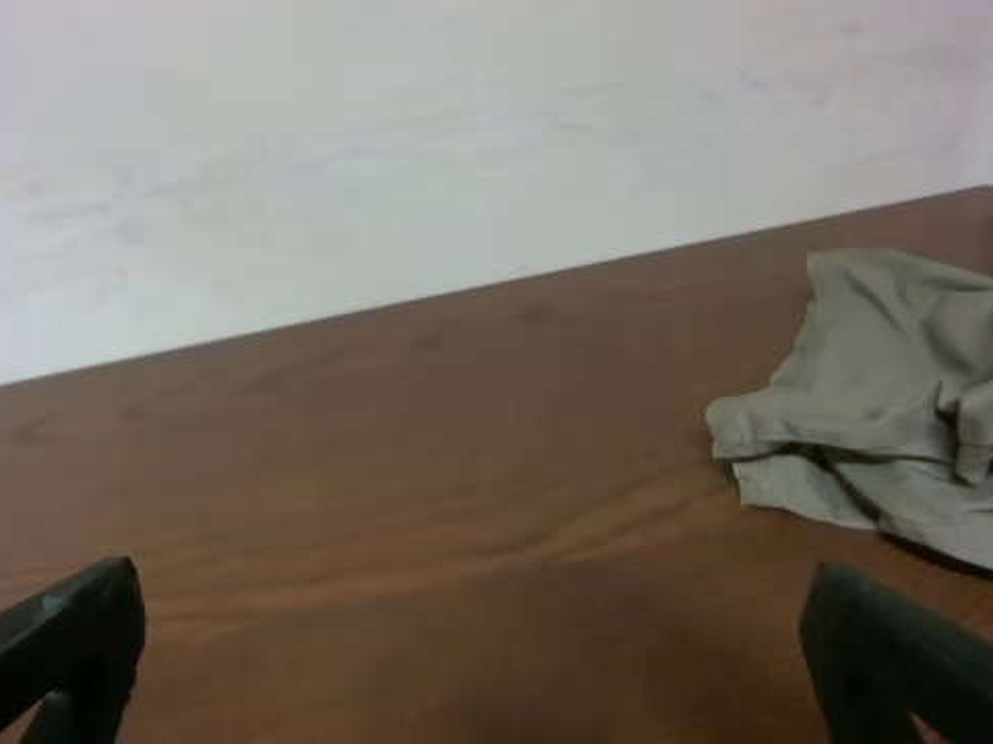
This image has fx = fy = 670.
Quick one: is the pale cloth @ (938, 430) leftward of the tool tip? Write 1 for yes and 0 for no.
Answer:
0
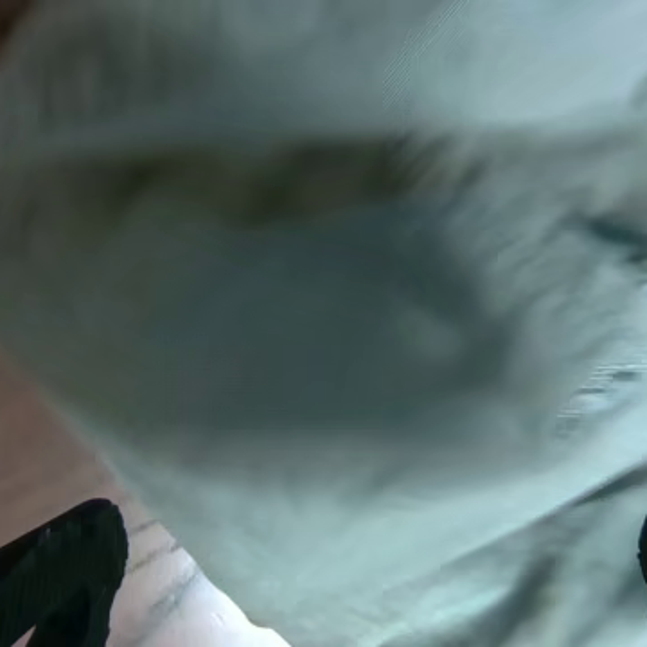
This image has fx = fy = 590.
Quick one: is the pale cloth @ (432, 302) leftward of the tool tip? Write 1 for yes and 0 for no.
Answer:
0
